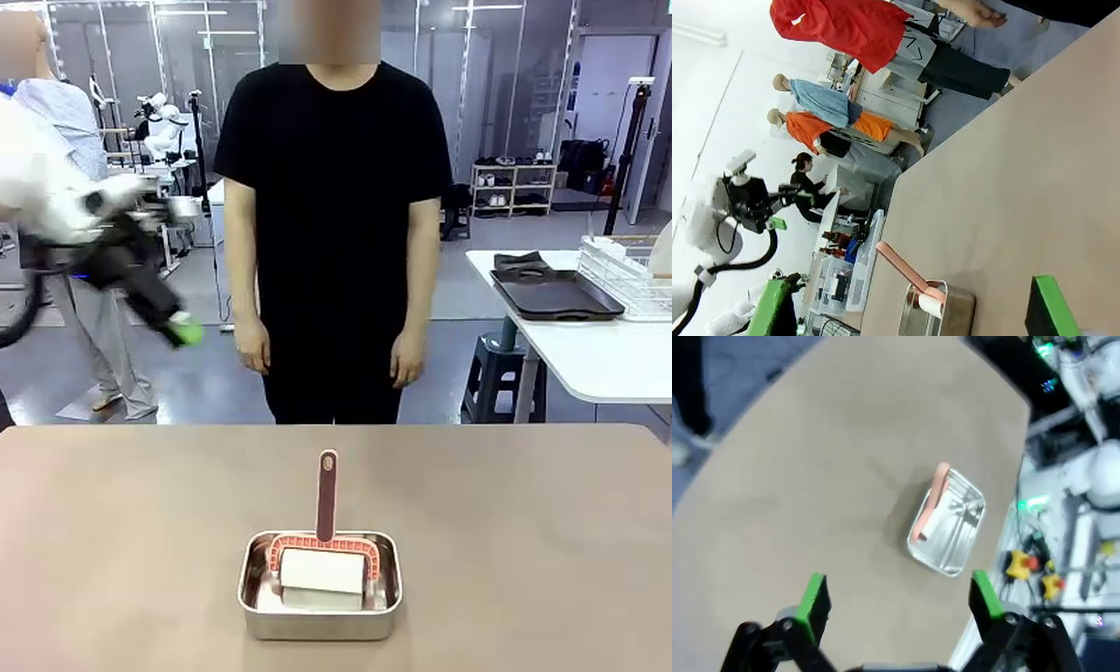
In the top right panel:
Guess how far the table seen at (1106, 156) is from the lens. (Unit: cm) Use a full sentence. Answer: In camera coordinates, the table seen at (1106, 156) has a depth of 44.1 cm.
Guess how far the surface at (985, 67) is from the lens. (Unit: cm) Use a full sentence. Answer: The z-distance from the camera to the surface at (985, 67) is 253.8 cm.
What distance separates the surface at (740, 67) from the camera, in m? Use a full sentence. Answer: The surface at (740, 67) appears at a camera distance of 3.780 m.
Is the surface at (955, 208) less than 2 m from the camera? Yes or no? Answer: Yes.
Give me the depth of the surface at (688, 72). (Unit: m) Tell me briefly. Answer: The surface at (688, 72) is at a depth of 3.599 m.
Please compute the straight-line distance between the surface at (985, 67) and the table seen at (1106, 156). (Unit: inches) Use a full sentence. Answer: Measured point to point, the surface at (985, 67) and the table seen at (1106, 156) are 86.8 in apart.
